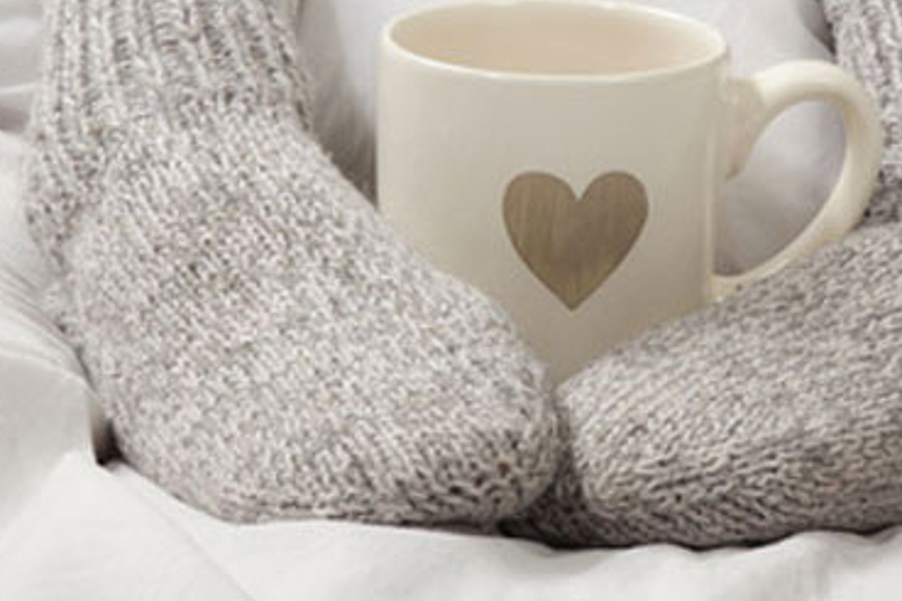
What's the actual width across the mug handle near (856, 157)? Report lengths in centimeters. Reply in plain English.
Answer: To grasp the mug handle near (856, 157), the gripper must open about 4.1 cm.
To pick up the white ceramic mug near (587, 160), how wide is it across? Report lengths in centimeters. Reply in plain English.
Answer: The physical width of the white ceramic mug near (587, 160) comes out to 12.8 cm.
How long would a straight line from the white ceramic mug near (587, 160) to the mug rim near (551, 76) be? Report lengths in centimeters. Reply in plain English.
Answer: The Euclidean distance from the white ceramic mug near (587, 160) to the mug rim near (551, 76) measures 2.3 cm.
